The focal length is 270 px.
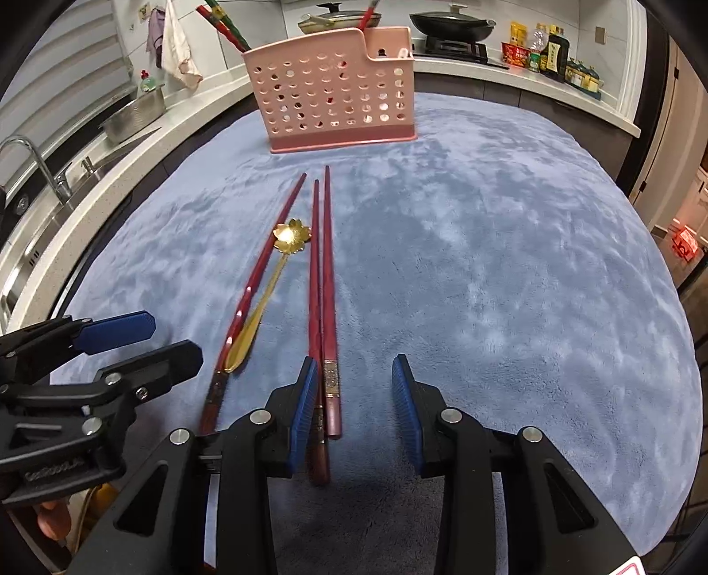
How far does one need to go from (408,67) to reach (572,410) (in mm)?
321

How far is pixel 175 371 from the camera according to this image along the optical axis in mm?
97

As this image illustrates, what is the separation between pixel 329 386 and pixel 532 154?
0.331m

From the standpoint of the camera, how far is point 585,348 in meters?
0.120

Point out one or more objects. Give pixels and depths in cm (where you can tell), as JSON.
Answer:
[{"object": "holder", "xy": [336, 92], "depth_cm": 23.3}, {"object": "metal pot", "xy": [134, 113]}, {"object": "hob", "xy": [451, 49]}, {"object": "spoon", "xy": [265, 301], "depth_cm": 16.9}]

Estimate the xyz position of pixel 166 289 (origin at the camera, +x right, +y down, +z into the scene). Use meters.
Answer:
(-0.155, -0.006, 0.187)

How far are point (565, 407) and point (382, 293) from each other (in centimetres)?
12.7

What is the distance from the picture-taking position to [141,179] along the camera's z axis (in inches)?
13.78

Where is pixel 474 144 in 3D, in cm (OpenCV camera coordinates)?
(13.6, -17.5, 25.8)

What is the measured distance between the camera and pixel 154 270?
0.657 ft

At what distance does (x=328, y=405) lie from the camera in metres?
0.122

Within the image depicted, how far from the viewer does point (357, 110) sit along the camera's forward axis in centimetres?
25.1

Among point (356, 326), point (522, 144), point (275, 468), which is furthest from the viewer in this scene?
point (522, 144)

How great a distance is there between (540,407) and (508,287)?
7.7 centimetres

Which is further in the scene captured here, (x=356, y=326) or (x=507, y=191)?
(x=507, y=191)

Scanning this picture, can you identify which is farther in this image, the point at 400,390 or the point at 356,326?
the point at 356,326

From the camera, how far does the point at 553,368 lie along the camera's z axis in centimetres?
11.9

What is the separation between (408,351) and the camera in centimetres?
14.0
